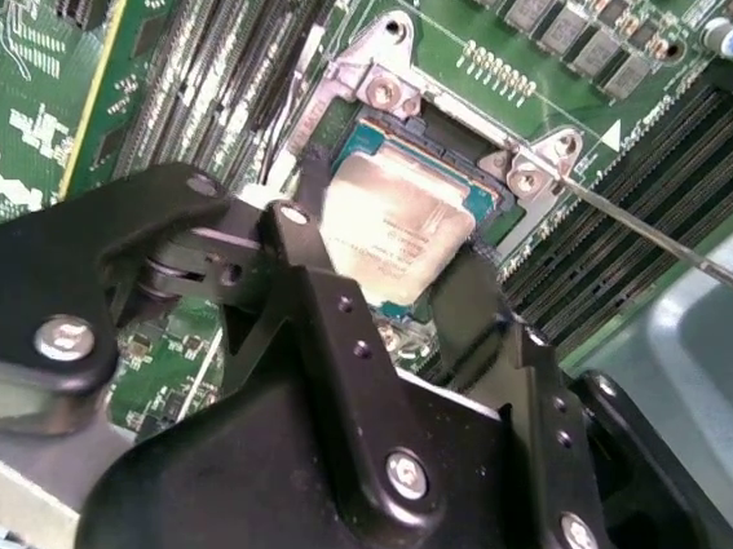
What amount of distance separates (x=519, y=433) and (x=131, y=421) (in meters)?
0.179

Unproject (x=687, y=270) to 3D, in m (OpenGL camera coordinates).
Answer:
(0.102, 0.001, -0.166)

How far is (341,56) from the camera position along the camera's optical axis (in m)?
0.127

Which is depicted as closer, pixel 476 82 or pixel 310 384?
pixel 310 384

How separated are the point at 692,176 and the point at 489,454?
4.23 inches

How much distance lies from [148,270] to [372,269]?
0.072m

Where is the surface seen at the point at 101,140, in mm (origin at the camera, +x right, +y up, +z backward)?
(-63, 32, -117)

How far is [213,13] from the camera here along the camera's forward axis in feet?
0.395

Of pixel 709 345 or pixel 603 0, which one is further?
pixel 709 345

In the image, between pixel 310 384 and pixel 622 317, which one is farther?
pixel 622 317

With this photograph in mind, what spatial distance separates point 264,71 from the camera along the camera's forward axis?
12.8cm

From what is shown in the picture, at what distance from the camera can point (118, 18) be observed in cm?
9.3

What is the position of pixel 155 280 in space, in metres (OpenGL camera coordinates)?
(-0.041, -0.001, -0.099)

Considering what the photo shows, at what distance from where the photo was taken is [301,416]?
0.071m

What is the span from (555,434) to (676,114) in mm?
99

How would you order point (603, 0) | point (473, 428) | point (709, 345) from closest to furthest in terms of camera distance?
point (473, 428), point (603, 0), point (709, 345)

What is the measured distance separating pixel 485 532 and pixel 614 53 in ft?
0.360

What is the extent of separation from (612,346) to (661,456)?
0.274ft

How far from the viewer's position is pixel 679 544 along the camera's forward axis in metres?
0.090

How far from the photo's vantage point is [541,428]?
0.086 metres

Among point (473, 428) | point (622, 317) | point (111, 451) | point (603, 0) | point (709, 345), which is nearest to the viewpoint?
point (111, 451)

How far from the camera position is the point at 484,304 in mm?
130

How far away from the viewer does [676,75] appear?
13.0 cm
